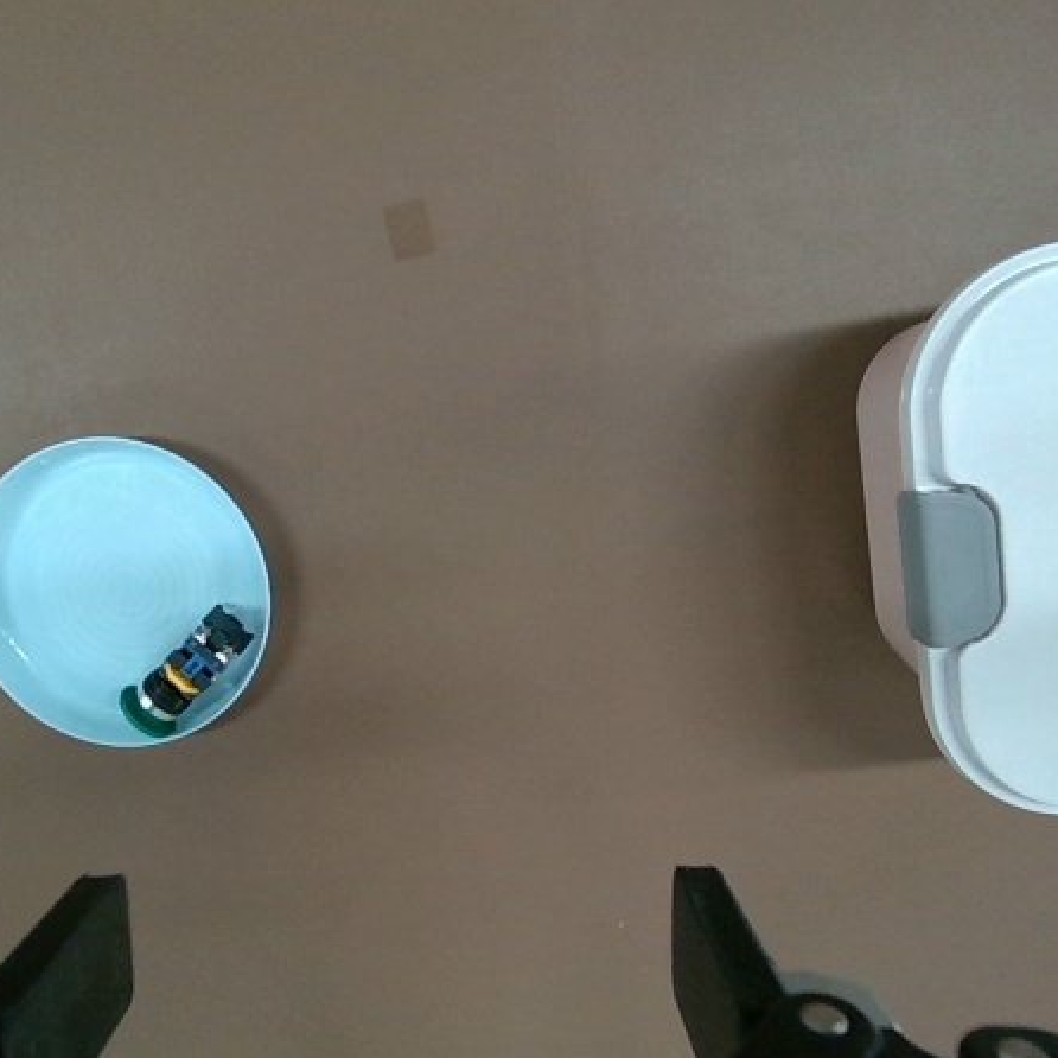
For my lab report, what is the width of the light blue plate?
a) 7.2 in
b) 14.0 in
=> a
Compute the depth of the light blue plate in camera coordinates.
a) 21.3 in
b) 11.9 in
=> a
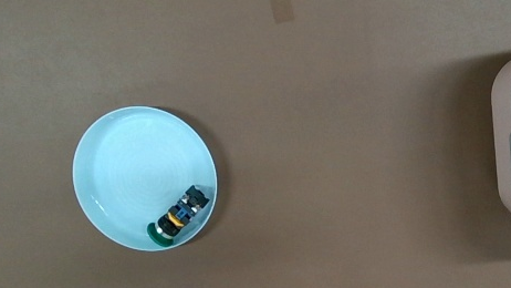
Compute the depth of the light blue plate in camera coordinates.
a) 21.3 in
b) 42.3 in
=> a
